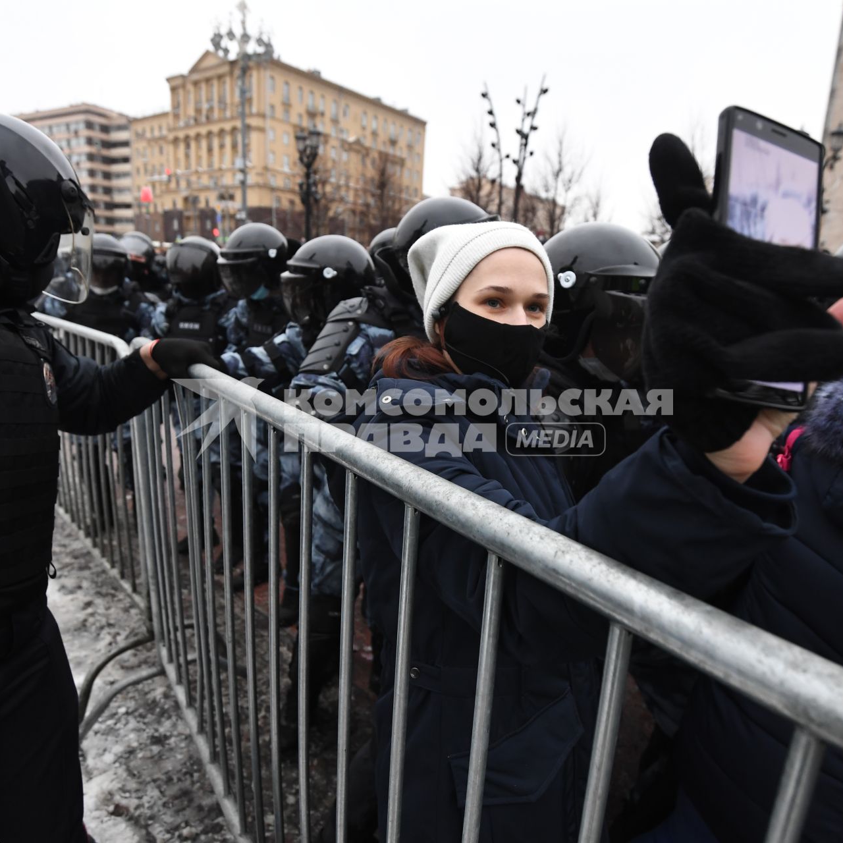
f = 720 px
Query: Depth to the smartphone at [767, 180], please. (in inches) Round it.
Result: It's 21 inches away.
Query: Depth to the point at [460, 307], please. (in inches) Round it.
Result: It's 37 inches away.
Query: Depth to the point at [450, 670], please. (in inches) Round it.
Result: It's 31 inches away.
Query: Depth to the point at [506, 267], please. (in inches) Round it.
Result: It's 37 inches away.
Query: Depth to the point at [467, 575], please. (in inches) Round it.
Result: It's 26 inches away.
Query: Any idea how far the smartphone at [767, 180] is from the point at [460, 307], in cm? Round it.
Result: Just about 45 centimeters.
